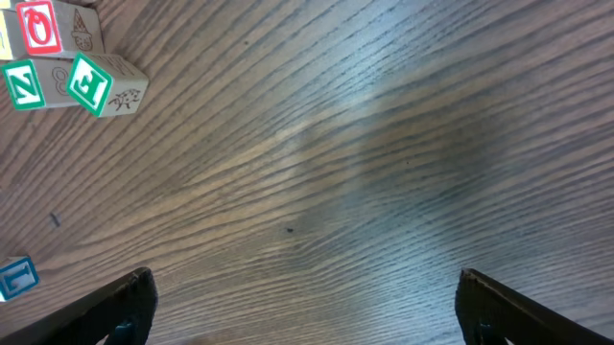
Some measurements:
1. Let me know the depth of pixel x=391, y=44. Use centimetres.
16.6 cm
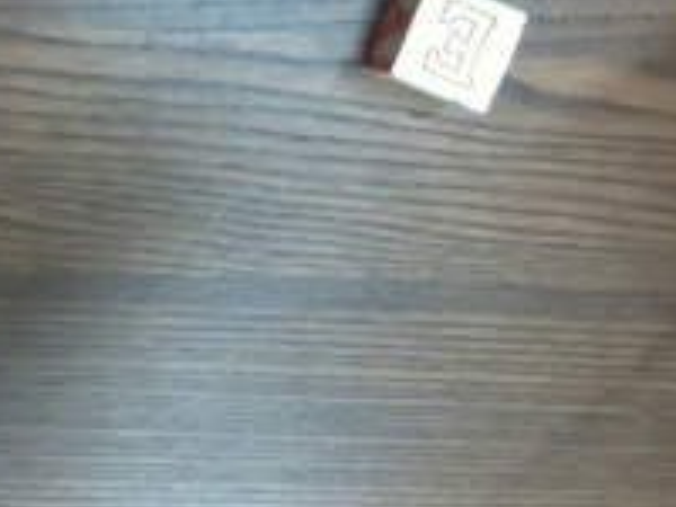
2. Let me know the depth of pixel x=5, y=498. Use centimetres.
33.7 cm
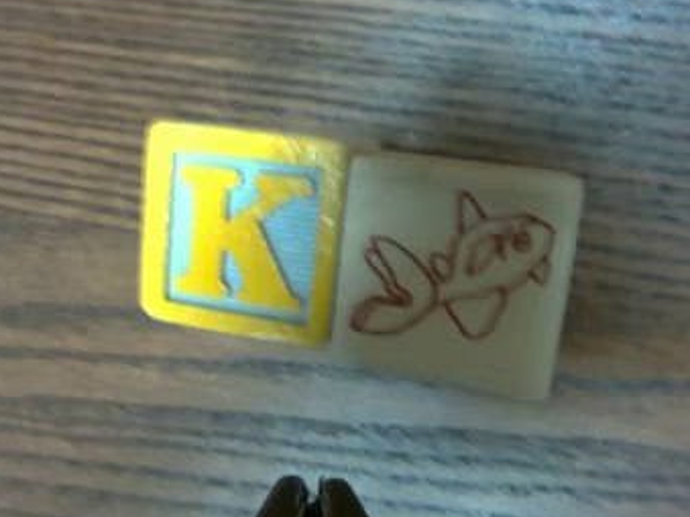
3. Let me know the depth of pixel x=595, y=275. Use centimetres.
11.4 cm
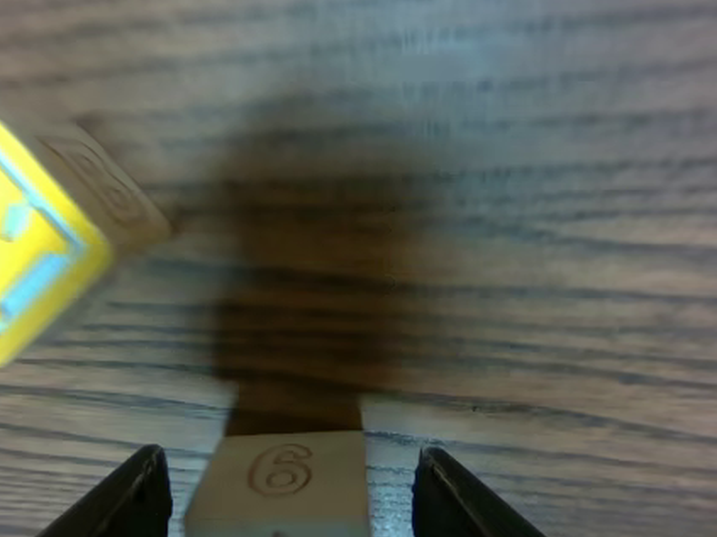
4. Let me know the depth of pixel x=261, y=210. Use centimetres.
10.8 cm
